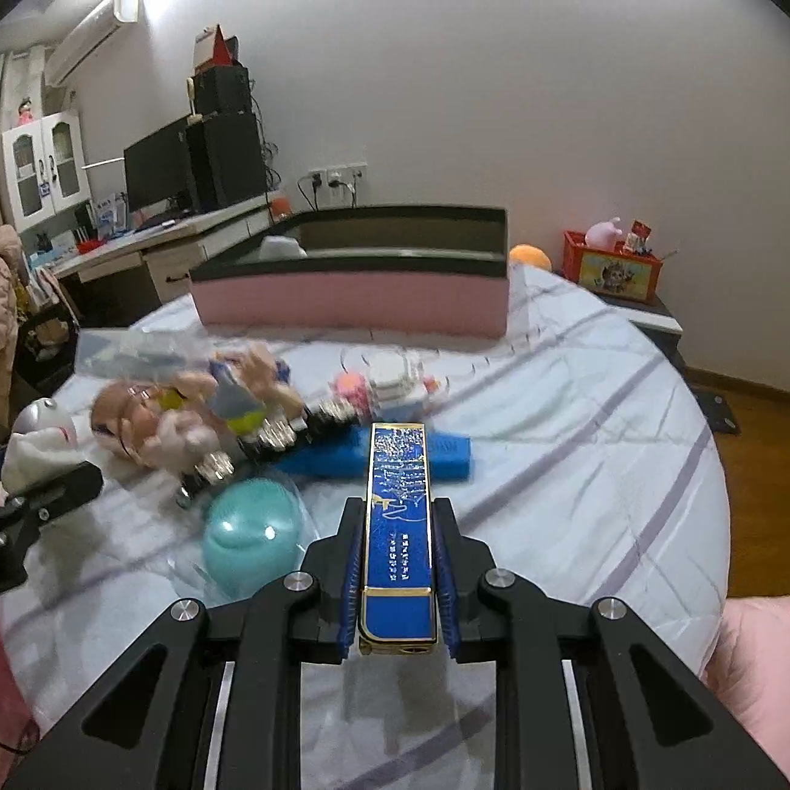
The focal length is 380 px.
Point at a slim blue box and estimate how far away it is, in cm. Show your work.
Pixel: (400, 517)
Edge pixels: (364, 538), (433, 538)
Apparent size = 433 - 364 = 69 px
Physical size: about 1.8 cm
Distance from the camera = focal length * physical size / apparent size = 380 * 1.8 / 69 = 9.9 cm
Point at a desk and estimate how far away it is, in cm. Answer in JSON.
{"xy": [172, 243], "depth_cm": 95.9}
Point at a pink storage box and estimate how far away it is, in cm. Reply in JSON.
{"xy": [354, 298], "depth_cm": 26.5}
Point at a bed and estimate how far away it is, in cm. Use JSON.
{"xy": [555, 438], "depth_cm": 17.5}
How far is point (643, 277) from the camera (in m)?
0.951
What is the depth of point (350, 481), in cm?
16.7
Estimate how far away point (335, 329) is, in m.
0.282
